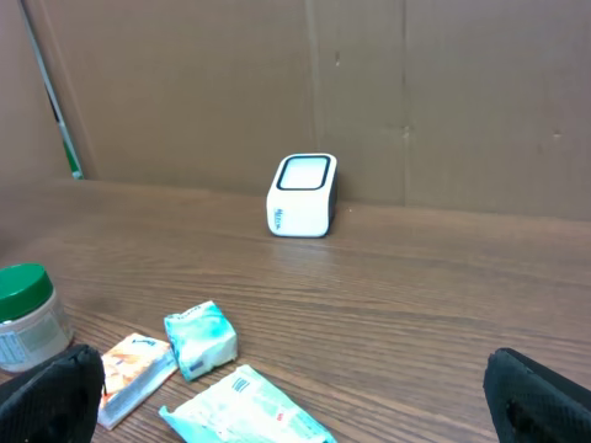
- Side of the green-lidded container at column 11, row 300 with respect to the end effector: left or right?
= left
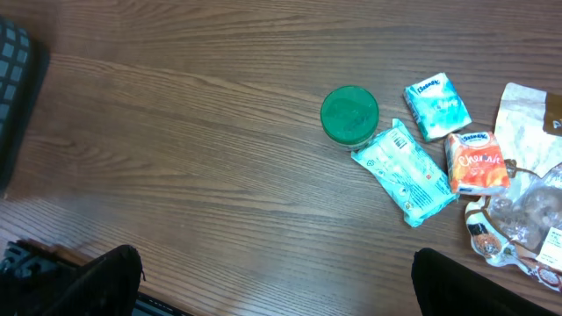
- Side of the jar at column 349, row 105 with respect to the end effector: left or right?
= right
